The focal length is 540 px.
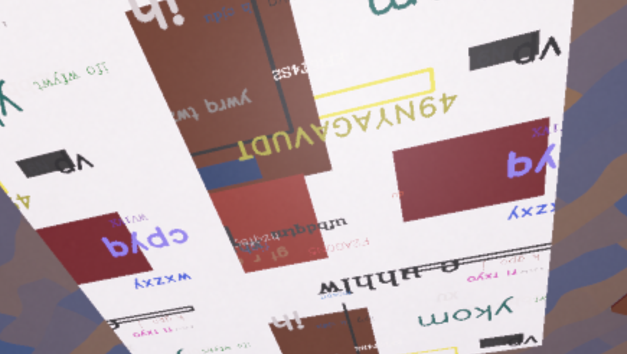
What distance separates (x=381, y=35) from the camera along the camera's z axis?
0.175 m

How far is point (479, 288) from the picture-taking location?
0.850 ft

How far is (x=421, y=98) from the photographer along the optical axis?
0.191 meters

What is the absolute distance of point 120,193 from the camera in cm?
20.7

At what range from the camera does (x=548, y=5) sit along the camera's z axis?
17.4cm

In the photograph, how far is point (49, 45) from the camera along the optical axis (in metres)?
0.166

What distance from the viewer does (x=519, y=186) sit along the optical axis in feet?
0.723

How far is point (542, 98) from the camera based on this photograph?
0.641 ft

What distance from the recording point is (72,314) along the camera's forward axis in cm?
25.4
